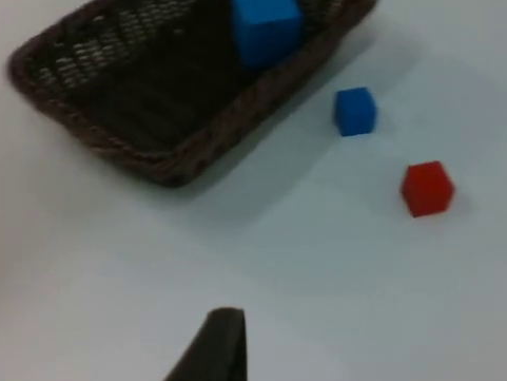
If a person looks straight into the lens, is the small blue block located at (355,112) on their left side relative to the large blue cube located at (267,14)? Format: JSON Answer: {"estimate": "yes"}
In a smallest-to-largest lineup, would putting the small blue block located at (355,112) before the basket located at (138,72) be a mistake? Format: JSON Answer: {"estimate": "no"}
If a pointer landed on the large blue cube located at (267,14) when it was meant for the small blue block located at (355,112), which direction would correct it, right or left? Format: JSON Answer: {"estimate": "right"}
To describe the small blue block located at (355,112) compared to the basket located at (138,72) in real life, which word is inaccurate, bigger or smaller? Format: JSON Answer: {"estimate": "bigger"}
